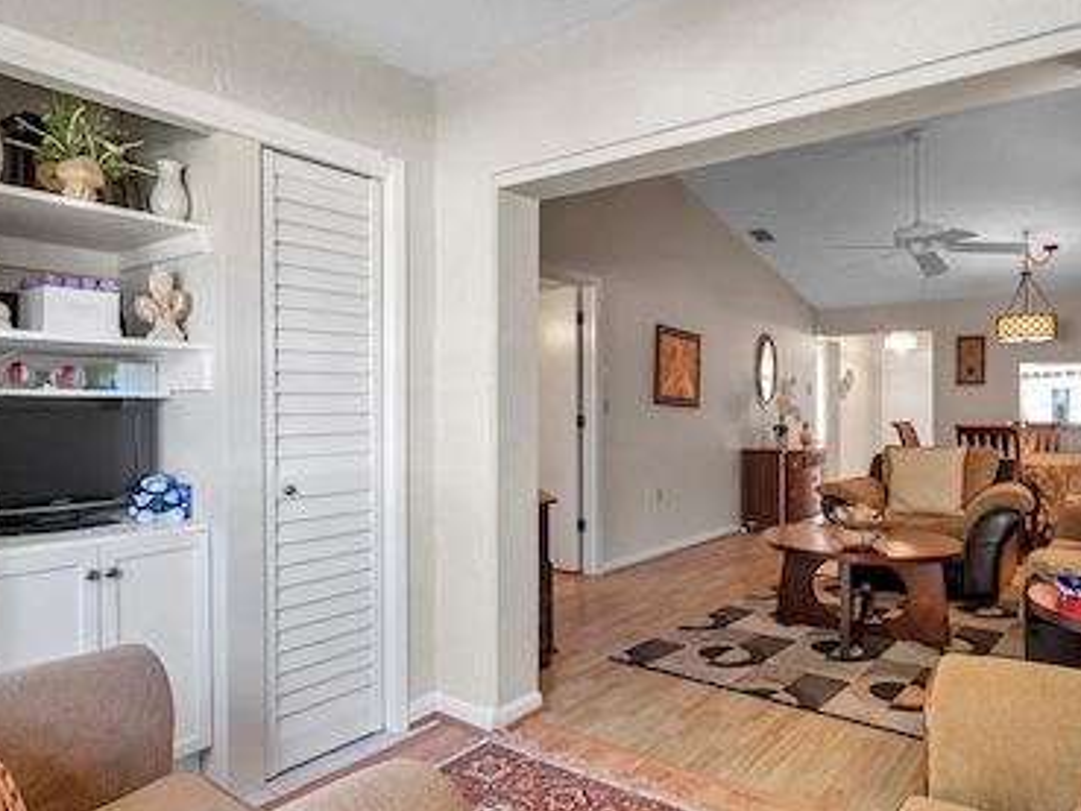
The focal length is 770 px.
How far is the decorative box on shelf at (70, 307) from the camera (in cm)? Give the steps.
Edges: (18, 304), (121, 310)
Physical span ≈ 28.4 cm
Apparent span = √((121 - 18)² + (310 - 304)²) = 103 px
Distance from the camera = focal length · physical span / apparent span = 770 · 28.4 / 103 = 212.3 cm
